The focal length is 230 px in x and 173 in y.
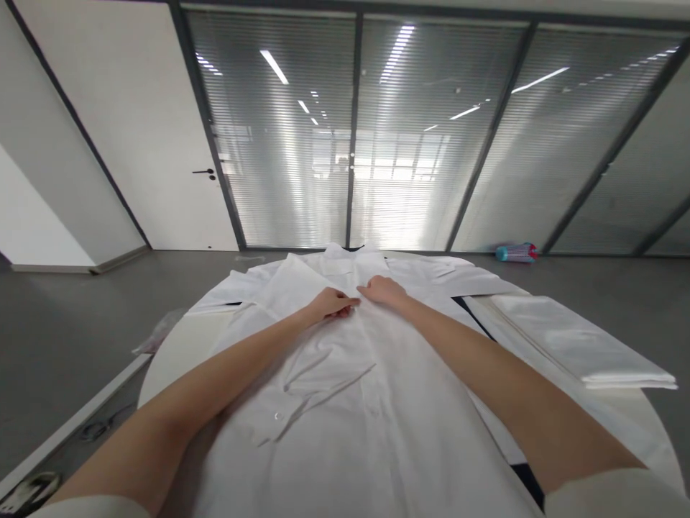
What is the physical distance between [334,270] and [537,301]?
0.48 m

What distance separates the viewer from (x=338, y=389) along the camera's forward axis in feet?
1.03

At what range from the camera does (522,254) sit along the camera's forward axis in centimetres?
231.6

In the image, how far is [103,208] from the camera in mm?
2036

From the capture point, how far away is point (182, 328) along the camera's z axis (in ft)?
1.42

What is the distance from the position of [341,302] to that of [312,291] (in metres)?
0.12

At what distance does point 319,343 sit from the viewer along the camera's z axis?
1.287 ft

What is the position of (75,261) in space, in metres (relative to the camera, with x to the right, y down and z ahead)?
(-2.390, 0.037, 2.042)

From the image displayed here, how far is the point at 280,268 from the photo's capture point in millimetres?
626

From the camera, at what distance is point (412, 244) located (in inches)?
107.85

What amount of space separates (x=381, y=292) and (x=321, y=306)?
0.12m

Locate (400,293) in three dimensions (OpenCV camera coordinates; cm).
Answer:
(10.4, 8.7, 42.3)

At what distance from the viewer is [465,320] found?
46.1 cm

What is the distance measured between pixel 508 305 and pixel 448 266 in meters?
0.21

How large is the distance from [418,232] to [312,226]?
2.50 metres

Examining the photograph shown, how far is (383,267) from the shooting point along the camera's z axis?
651 mm

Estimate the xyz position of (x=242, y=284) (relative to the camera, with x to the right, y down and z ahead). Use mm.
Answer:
(-258, 85, 573)
